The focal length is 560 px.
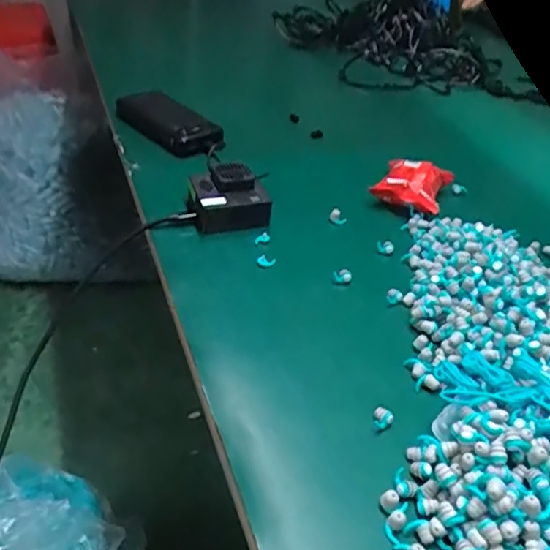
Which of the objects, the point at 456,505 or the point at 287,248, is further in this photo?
the point at 287,248

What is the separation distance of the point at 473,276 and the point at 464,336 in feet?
0.22

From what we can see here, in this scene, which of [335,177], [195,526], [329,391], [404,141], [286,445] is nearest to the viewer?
[286,445]

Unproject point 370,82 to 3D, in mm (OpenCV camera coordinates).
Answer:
(172, -347, 1014)

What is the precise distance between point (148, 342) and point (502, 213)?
1051 mm

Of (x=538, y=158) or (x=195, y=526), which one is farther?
(x=195, y=526)

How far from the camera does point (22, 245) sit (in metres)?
1.48

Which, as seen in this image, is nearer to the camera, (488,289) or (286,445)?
(286,445)

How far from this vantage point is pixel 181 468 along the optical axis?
1162mm

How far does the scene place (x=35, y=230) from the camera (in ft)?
4.72

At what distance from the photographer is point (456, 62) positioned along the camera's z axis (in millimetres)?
1087

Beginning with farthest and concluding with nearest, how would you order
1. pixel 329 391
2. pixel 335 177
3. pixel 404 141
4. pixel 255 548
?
pixel 404 141, pixel 335 177, pixel 329 391, pixel 255 548

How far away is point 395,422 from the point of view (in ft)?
1.43

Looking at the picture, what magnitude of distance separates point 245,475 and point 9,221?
4.185 feet

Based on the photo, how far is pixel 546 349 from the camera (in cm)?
44.8

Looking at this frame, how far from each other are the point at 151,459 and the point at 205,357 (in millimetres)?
821

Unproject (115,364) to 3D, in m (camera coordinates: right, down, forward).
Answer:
(-0.431, 0.242, 1.518)

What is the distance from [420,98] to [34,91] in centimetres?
97.6

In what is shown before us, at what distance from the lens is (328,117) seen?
86.7 cm

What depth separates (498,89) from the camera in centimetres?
104.8

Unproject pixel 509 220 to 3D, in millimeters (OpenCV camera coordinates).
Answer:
(316, -74, 760)

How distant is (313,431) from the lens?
0.43 m

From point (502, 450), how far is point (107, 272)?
1325 mm
